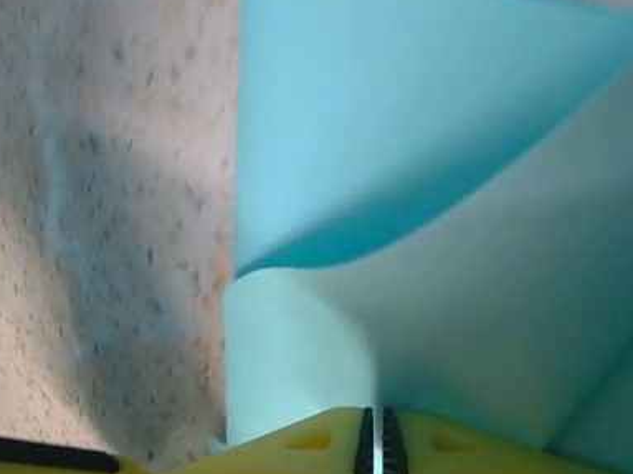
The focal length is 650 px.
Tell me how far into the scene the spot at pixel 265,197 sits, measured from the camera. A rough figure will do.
0.10 m

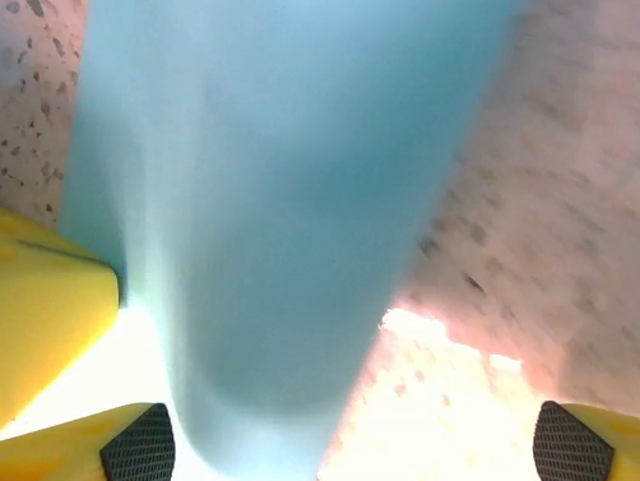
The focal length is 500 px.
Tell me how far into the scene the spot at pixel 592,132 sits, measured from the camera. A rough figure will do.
0.08 m

